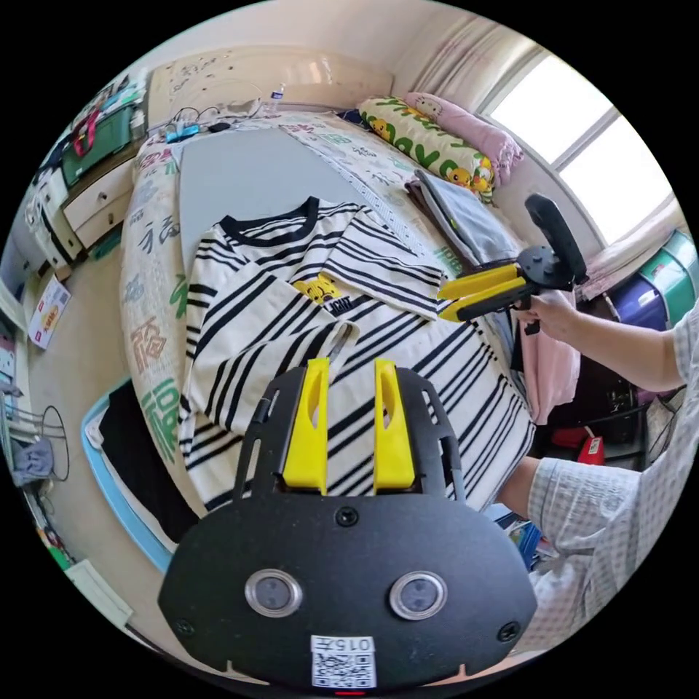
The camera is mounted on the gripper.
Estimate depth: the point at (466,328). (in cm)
38.9 centimeters.
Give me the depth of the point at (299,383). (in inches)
3.8 inches.
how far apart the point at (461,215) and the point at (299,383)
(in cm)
70.0 centimeters.
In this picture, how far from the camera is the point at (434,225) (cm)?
52.0 centimeters.
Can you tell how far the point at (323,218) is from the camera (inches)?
14.2 inches.
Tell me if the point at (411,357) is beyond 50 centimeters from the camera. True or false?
False.
